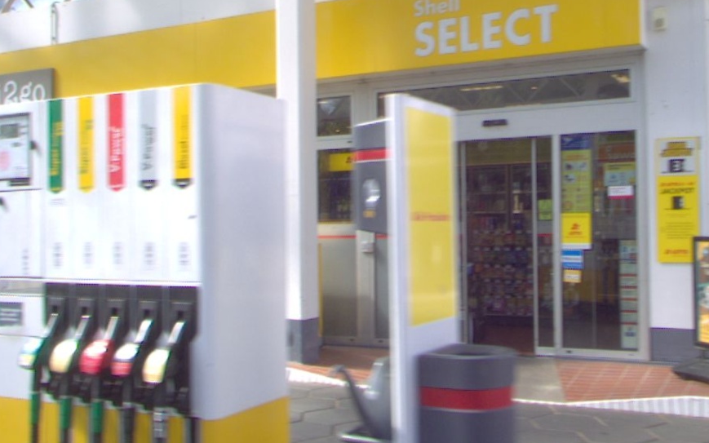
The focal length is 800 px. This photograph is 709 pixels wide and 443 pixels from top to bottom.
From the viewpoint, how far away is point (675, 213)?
23.4 ft

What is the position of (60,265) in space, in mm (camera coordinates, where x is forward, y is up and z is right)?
(3318, -169, -1172)

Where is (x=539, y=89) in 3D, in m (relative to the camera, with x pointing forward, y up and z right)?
(9.19, 1.49, 2.16)

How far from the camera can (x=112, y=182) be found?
3218 mm

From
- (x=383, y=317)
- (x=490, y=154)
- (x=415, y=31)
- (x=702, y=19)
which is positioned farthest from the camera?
(x=490, y=154)

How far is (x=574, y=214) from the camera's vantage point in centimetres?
760

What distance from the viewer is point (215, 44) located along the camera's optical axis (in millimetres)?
9440

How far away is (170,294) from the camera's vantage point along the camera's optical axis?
3010 mm

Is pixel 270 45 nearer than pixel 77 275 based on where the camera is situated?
No

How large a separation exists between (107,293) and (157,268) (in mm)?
274

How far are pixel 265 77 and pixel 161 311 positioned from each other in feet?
20.7

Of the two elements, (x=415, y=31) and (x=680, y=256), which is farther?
(x=415, y=31)

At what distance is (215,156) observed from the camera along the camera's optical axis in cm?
298

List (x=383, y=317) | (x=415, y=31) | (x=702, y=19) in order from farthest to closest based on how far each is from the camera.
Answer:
(x=383, y=317) > (x=415, y=31) > (x=702, y=19)

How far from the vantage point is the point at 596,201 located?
763cm

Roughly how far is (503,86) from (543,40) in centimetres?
169

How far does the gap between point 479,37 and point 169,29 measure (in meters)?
4.05

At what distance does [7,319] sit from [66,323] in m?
0.39

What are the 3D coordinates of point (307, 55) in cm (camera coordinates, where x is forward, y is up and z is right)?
(809, 160, -46)

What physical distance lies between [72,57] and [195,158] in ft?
27.5

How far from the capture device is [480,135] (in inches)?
320

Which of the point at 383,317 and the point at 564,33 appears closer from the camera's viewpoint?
the point at 564,33

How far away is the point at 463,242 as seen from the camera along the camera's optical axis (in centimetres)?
288
